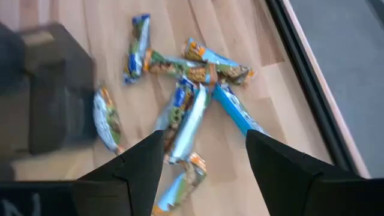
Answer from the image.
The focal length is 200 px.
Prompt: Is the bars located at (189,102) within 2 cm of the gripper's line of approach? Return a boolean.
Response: false

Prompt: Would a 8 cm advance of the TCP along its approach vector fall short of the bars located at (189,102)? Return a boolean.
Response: true

